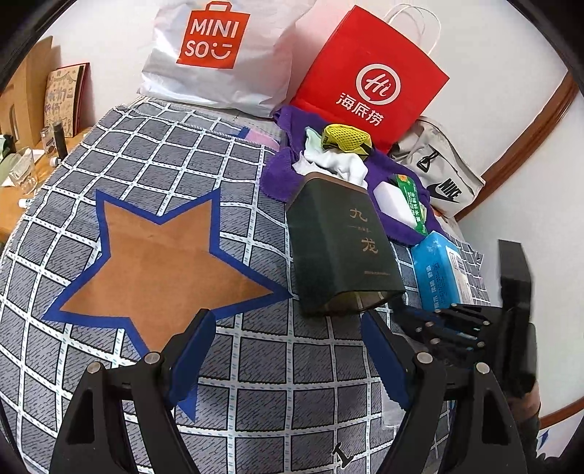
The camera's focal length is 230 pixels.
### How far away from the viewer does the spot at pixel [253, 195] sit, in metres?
0.224 metres

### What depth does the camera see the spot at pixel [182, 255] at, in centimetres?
16.6 centimetres

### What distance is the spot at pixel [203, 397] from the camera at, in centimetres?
12.2 centimetres

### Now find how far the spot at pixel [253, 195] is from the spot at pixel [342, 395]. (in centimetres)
21.0 centimetres

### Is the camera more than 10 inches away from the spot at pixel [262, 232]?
nope

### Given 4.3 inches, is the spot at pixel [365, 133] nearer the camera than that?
nope

